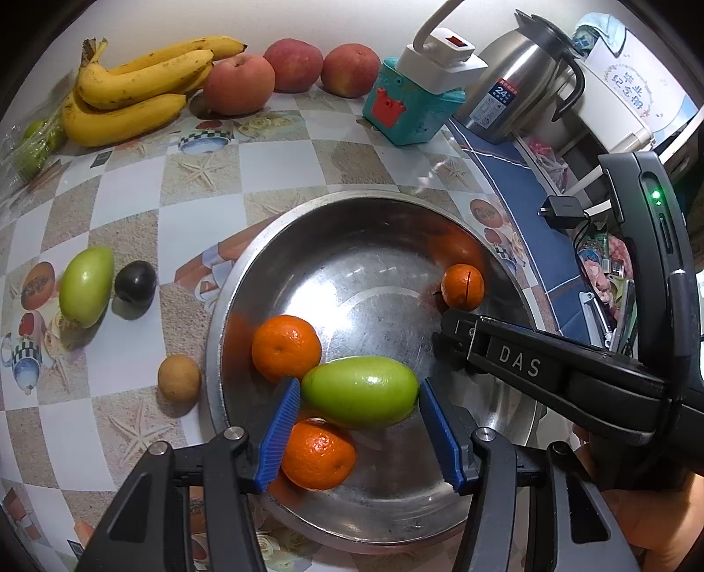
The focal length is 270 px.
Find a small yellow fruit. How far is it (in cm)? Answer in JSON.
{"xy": [179, 374], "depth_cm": 11.4}
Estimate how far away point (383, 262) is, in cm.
19.8
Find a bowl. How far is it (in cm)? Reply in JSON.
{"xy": [357, 263], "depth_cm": 19.0}
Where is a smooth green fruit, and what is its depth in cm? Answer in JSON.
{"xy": [363, 392], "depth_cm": 11.2}
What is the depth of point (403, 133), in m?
0.239
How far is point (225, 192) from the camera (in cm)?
17.2
